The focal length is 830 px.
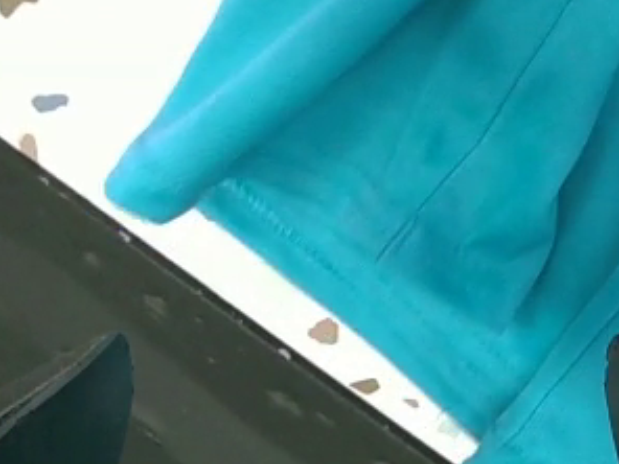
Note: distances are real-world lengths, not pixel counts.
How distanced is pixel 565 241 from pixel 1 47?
19.3 cm

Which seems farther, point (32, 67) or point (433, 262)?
point (32, 67)

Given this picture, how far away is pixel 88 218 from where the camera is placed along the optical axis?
28.1 centimetres

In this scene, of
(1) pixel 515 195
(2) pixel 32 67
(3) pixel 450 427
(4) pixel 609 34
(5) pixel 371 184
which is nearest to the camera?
(4) pixel 609 34

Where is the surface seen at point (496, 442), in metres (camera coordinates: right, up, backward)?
(0.051, -0.057, -0.220)

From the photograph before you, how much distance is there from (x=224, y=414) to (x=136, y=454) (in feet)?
0.146

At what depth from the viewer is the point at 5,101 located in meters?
0.285

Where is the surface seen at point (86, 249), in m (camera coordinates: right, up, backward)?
(-0.075, -0.006, -0.284)

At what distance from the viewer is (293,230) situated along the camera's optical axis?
0.230 metres

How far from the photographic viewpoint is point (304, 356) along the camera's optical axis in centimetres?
25.6

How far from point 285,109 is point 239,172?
0.027 m

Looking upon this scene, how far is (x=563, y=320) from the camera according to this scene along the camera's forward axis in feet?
0.682

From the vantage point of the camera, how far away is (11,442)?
0.102m

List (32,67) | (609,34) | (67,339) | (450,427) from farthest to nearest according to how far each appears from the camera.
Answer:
(67,339)
(32,67)
(450,427)
(609,34)

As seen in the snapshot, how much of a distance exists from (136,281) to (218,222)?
1.89 inches

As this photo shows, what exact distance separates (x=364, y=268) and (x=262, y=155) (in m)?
0.042

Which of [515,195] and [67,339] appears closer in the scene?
[515,195]

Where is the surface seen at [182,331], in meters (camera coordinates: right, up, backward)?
(-0.041, -0.033, -0.274)

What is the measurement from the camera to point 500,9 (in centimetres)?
18.8

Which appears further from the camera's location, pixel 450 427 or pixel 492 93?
pixel 450 427

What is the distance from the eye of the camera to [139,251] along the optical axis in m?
0.274

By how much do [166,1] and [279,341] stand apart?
4.21 inches

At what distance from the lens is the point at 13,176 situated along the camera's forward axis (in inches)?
11.47
